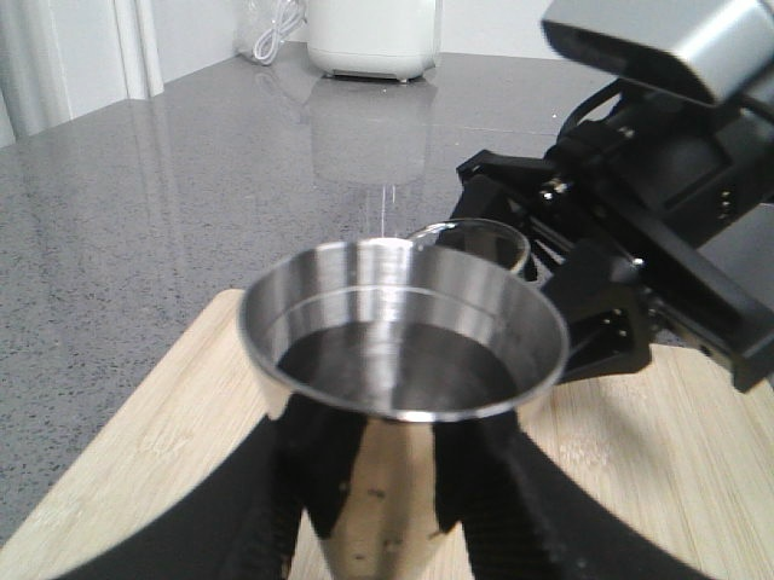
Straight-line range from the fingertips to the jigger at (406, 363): 2.0 cm.
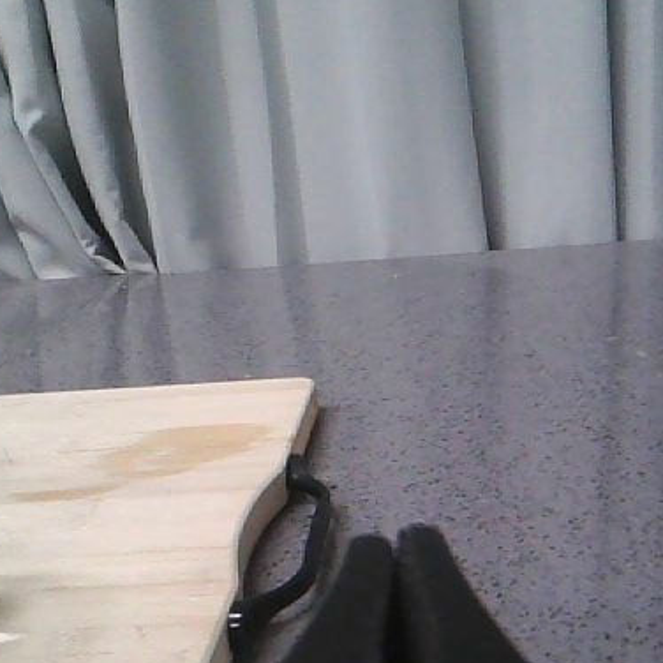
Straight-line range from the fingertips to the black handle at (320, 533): 20.1 cm.
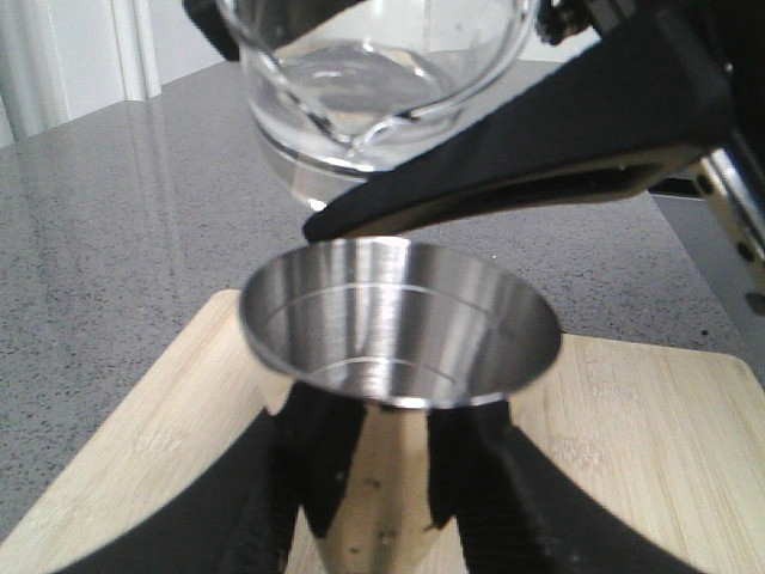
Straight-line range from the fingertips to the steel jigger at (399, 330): 2.2 cm.
